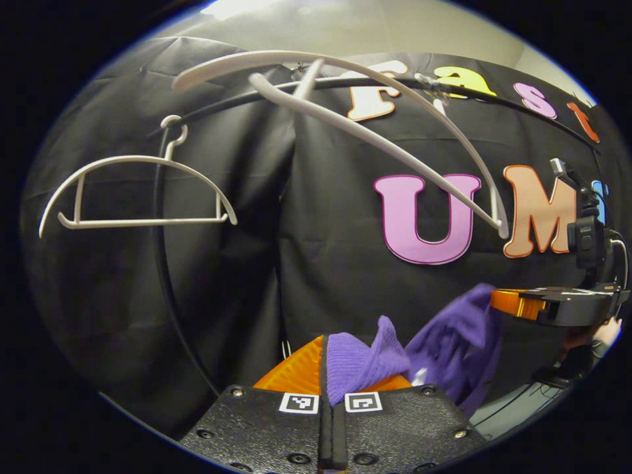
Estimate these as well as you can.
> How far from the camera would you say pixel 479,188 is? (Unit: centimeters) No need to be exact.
The camera sees pixel 479,188 at a depth of 41 cm.
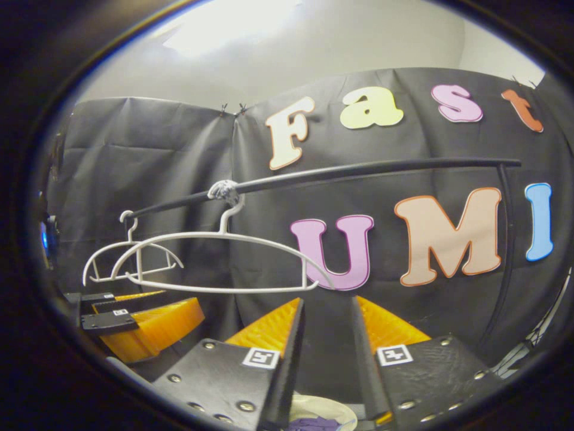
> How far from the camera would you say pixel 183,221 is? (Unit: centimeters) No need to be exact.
The camera sees pixel 183,221 at a depth of 65 cm.
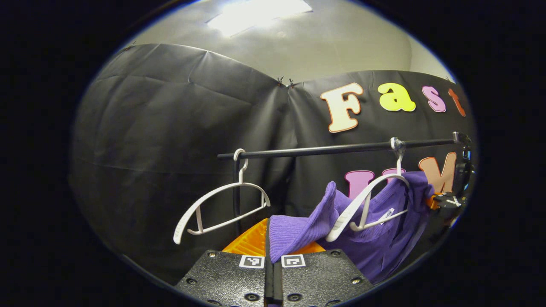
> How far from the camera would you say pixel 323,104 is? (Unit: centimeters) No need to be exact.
The camera sees pixel 323,104 at a depth of 80 cm.
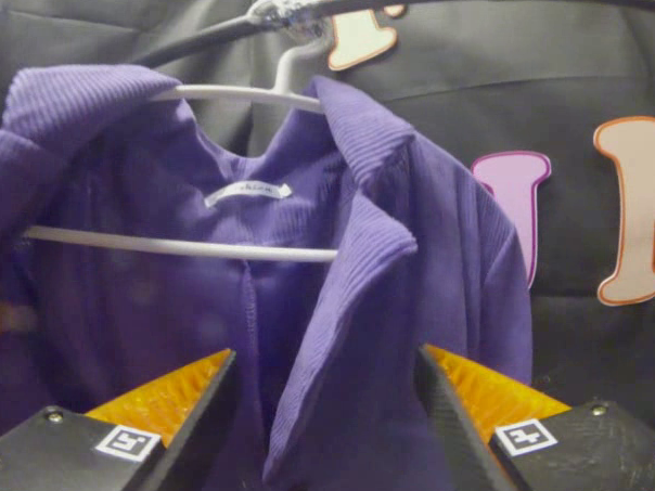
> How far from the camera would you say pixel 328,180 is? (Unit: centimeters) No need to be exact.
The camera sees pixel 328,180 at a depth of 21 cm.
